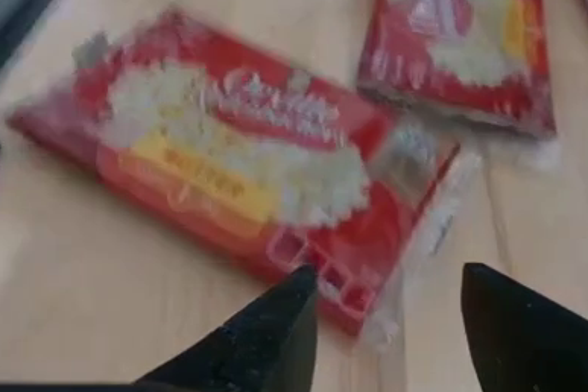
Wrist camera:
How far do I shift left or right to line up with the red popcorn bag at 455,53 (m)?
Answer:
Right by 0.048 m
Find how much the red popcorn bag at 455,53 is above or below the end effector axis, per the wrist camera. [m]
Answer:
Up by 0.036 m
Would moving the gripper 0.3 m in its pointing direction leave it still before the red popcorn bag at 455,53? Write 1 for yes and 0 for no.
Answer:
0
